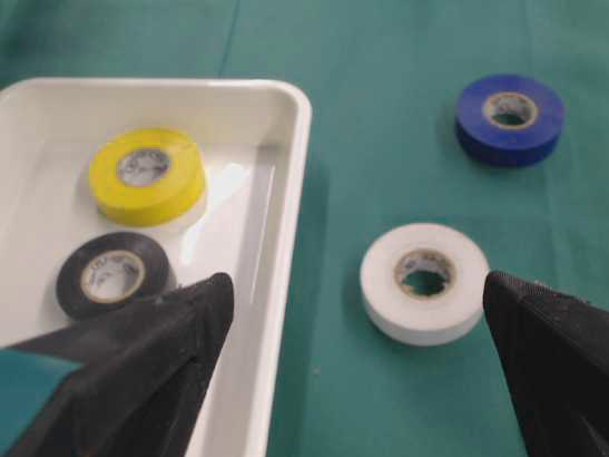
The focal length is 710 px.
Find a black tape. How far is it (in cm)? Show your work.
Pixel: (125, 262)
Edges: (56, 291), (163, 252)
Span in pixels = sqrt((163 - 56)^2 + (291 - 252)^2) = 114 px
Real span ≈ 6.6 cm
Distance = focal length * real span / span in pixels = 710 * 6.6 / 114 = 41.1 cm
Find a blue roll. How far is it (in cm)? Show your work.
Pixel: (508, 114)
Edges: (457, 117), (563, 123)
Span in pixels = sqrt((563 - 457)^2 + (123 - 117)^2) = 106 px
Real span ≈ 7.2 cm
Distance = focal length * real span / span in pixels = 710 * 7.2 / 106 = 48.2 cm
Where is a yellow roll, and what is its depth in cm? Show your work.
Pixel: (147, 177)
Edges: (94, 194), (199, 159)
Span in pixels = sqrt((199 - 94)^2 + (194 - 159)^2) = 111 px
Real span ≈ 7.1 cm
Distance = focal length * real span / span in pixels = 710 * 7.1 / 111 = 45.4 cm
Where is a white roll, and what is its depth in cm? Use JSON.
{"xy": [414, 318], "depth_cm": 40.2}
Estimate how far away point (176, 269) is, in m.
0.448
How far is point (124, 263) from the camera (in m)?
0.433
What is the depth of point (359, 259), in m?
0.448
